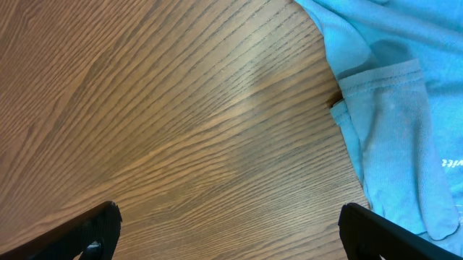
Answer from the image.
the cloth seen at <394, 38> lateral offset relative to the gripper (inches) ... right by 4.9
Cam view up-or-down from the gripper's centerline for the cloth seen at <394, 38> ... up
gripper advance needed to reach the cloth seen at <394, 38> (inches) ... 4.6
